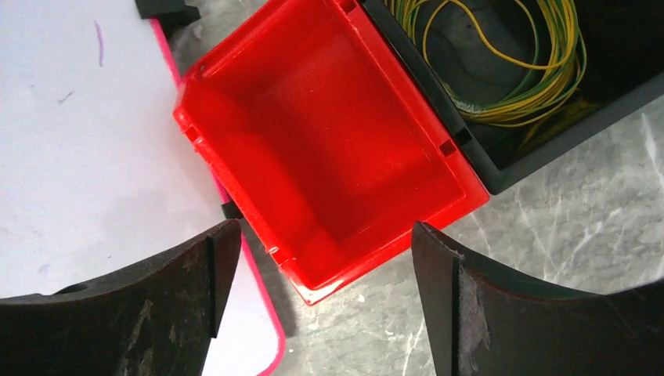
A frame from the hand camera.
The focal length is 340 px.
At which pixel can you see the dark bin, and how far away, in m?
Answer: 509,86, 0.23 m
Check whether the camera can see a red bin. (Y/N)
Answer: Y.
